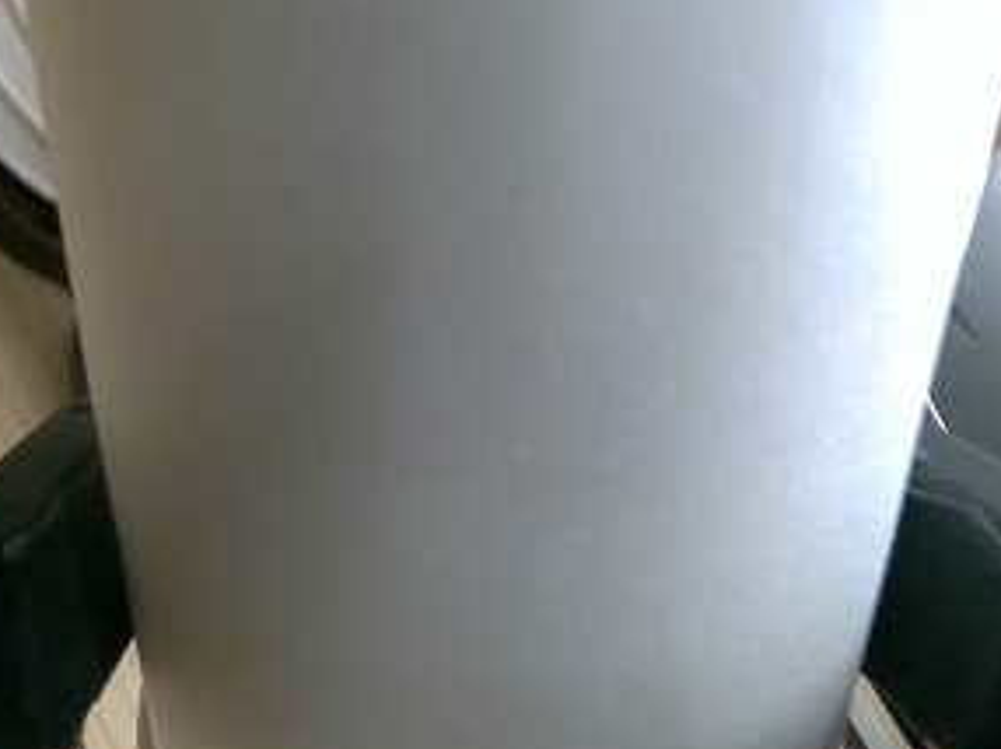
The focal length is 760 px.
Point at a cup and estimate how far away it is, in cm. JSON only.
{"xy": [509, 383], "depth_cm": 4.7}
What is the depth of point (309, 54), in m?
0.042
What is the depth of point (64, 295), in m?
0.226
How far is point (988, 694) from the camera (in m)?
0.064
